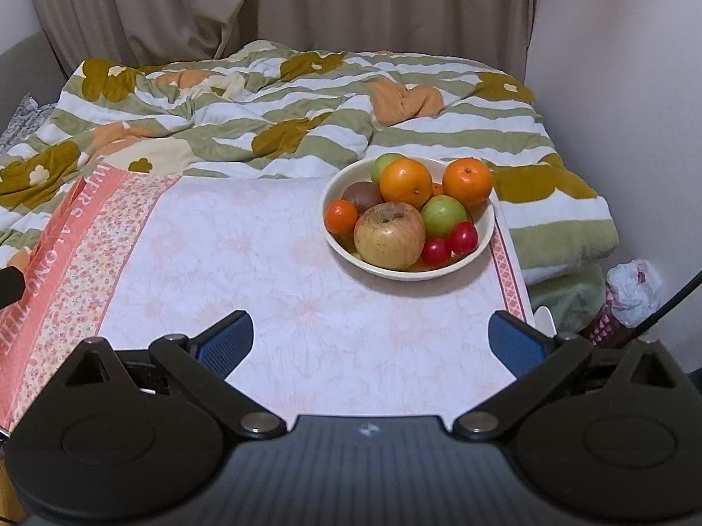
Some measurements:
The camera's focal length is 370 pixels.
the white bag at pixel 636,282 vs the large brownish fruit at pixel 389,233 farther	white bag
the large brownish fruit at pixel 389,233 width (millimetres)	69
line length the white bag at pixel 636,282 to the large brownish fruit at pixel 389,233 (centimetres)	68.3
